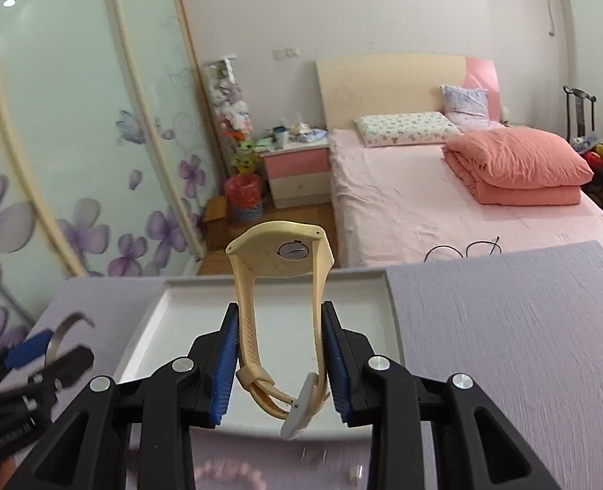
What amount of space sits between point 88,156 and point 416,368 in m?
1.239

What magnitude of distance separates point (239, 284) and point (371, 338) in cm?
23.8

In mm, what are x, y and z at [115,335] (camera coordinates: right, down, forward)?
(-290, 146, 358)

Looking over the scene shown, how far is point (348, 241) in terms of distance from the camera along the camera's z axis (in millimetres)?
1024

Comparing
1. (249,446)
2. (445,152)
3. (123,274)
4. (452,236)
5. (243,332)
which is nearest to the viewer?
(243,332)

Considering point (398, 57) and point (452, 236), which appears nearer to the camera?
point (452, 236)

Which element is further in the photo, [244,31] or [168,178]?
[244,31]

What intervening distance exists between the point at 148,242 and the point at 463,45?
2.612m

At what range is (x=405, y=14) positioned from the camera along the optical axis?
1.473m

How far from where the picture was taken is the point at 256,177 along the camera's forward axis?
199.6cm

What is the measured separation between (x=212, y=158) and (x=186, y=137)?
406 millimetres

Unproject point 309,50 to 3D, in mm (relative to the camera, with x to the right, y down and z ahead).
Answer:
(81, -1418, 1717)

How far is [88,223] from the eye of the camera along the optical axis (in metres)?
0.866

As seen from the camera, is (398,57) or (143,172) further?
(398,57)

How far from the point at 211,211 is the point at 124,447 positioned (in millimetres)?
1862

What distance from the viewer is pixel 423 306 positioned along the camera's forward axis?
338 mm

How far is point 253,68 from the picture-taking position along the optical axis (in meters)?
1.806

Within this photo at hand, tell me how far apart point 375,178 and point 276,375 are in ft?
3.928

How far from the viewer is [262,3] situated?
148.9 centimetres

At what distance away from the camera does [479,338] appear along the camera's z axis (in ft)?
0.914

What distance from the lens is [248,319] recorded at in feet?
0.374

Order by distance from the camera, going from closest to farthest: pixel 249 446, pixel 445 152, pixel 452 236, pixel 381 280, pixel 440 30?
pixel 249 446 < pixel 381 280 < pixel 452 236 < pixel 445 152 < pixel 440 30

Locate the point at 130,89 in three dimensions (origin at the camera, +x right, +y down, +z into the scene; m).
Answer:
(-0.858, -0.799, 1.086)
